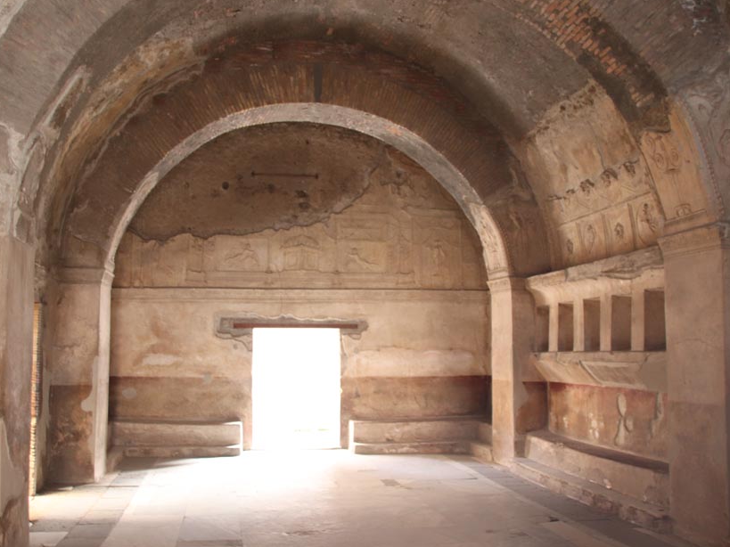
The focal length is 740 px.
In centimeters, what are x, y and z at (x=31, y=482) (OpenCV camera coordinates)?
(-312, 196, 688)

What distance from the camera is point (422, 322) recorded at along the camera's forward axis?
10383 millimetres

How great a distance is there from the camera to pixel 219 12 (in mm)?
6654

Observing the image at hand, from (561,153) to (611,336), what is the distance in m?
1.89

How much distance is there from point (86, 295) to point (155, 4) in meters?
3.54

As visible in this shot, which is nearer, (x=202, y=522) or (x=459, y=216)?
(x=202, y=522)

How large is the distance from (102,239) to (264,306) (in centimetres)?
278

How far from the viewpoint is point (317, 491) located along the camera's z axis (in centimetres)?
727

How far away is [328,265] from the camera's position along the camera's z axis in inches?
401

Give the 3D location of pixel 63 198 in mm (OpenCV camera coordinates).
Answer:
(-2986, -746, 7314)

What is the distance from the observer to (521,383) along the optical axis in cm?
853

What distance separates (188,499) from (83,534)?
134 centimetres

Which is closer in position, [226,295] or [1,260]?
[1,260]

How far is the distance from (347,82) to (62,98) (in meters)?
3.49

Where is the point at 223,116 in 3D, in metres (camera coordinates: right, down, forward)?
(-1.47, -1.63, 7.65)

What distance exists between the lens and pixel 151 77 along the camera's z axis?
708cm

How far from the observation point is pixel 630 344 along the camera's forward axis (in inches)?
269

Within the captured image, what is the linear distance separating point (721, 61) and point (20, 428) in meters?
5.31

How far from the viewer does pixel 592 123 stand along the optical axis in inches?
266

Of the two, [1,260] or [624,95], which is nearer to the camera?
[1,260]

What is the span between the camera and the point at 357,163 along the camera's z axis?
1023cm

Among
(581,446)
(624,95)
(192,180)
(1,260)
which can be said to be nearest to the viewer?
(1,260)

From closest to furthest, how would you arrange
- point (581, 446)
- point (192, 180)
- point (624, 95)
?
1. point (624, 95)
2. point (581, 446)
3. point (192, 180)
